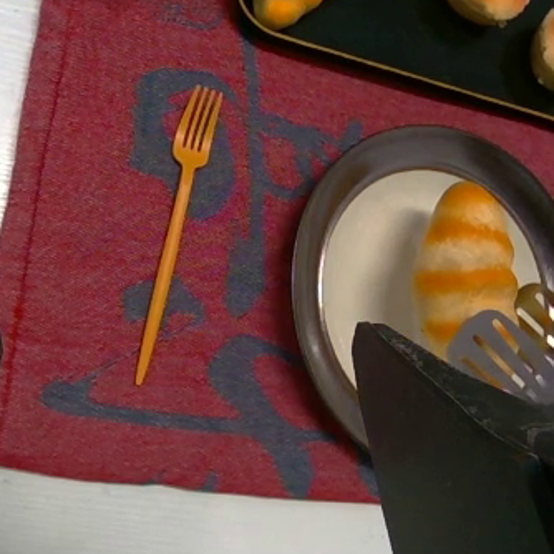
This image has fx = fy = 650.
Input: What lateral offset do the fingertips have to make up to be aligned with the plate at [365, 216]? (in inches) Roughly is fine. Answer in JSON. Use signs: + is right.
Output: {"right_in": 4}
Input: What distance is the red cloth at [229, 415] from the robot's fingertips? (in inches) Roughly is fine. Answer in JSON.
Output: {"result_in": 10}
Input: How far is the plate at [365, 216] from me, looking through this camera? (in inches) Roughly is fine. Answer in JSON.
Output: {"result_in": 16}
